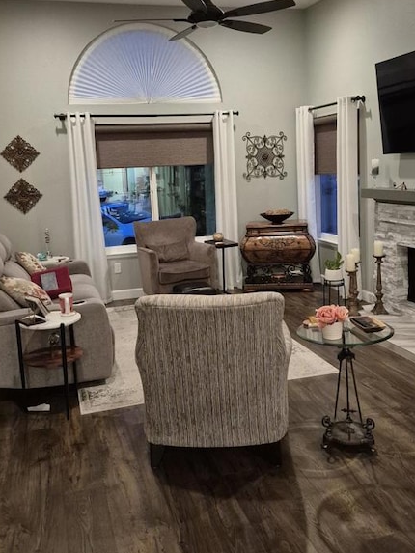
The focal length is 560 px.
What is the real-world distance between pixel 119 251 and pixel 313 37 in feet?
11.6

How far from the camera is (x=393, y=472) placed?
2.84 m

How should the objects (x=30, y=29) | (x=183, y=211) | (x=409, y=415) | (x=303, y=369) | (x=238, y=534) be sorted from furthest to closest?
1. (x=183, y=211)
2. (x=30, y=29)
3. (x=303, y=369)
4. (x=409, y=415)
5. (x=238, y=534)

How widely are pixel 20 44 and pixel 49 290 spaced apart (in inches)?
116

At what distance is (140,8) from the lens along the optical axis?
629cm

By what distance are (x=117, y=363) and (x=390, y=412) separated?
7.11ft

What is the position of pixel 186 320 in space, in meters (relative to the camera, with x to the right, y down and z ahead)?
(-0.09, 0.20, 2.60)

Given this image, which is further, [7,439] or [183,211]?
[183,211]

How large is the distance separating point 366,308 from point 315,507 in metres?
3.29

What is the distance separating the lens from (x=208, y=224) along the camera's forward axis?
7.21m

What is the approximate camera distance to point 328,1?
6.21m

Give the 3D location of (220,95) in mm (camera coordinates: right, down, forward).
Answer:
(159, -2224, 6752)

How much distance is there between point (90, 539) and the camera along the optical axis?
8.17 ft

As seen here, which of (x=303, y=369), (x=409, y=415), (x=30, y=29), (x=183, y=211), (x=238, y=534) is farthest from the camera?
(x=183, y=211)

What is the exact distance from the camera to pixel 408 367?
4211mm

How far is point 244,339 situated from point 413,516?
1062mm

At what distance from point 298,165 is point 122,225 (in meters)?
2.31

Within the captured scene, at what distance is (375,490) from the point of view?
2.70m

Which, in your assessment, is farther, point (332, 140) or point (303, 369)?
point (332, 140)

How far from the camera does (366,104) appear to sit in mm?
5732

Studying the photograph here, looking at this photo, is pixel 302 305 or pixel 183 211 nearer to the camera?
pixel 302 305

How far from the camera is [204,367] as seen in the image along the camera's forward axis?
269 cm

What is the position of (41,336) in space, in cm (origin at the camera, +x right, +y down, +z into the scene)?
(-116, 41, 398)
